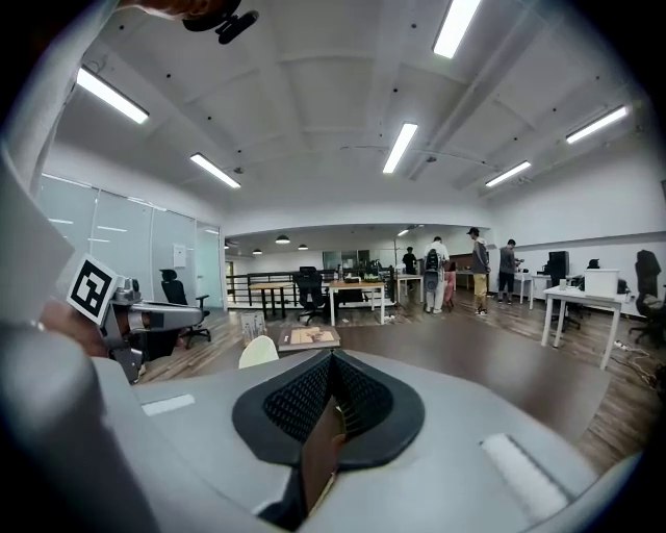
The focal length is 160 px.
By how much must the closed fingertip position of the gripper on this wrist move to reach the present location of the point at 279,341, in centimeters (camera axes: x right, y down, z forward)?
(-20.2, 22.5, 45.5)

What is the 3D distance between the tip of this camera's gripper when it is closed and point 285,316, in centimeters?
348.0

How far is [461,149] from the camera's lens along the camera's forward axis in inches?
87.74

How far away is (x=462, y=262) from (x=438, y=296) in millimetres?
3067

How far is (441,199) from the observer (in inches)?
140.39

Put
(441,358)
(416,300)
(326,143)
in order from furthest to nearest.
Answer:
(416,300)
(326,143)
(441,358)

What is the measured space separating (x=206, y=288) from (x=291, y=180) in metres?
3.514

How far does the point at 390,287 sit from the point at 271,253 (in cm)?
420.9

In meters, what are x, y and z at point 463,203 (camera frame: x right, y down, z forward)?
(3.681, -1.893, 3.509)

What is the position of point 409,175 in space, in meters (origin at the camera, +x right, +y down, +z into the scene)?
(1.929, -2.411, 3.415)

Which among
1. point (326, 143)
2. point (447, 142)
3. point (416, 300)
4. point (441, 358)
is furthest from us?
point (416, 300)

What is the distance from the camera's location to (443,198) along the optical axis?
3.560 meters

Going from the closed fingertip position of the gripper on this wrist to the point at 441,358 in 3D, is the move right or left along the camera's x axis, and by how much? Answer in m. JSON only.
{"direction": "right", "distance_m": 0.364}

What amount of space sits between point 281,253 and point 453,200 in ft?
18.708

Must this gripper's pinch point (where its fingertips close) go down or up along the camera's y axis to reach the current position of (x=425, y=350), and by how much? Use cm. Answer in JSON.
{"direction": "down", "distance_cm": 23.8}

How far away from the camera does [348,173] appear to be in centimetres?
366.4

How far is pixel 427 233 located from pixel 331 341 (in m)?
5.947

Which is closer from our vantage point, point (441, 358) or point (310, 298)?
point (441, 358)

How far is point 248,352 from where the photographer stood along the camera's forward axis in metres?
0.198

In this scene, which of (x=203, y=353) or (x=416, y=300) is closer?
(x=203, y=353)

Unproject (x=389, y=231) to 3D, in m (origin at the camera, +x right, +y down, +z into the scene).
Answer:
(2.037, -1.403, 5.431)

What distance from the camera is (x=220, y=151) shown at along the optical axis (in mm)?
2393

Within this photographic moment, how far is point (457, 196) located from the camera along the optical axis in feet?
11.555

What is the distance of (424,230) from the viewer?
517.5 cm

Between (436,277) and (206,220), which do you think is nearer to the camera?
(436,277)

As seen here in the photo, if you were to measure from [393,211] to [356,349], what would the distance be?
12.584ft

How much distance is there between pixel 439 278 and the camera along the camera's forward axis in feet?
9.077
